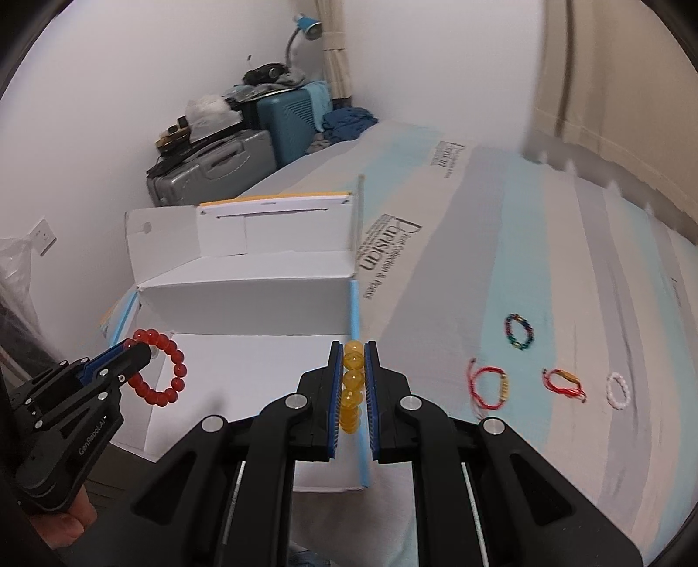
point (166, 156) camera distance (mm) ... 649
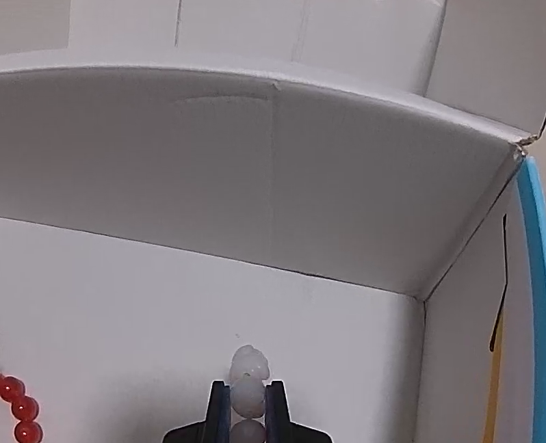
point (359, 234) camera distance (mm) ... 195
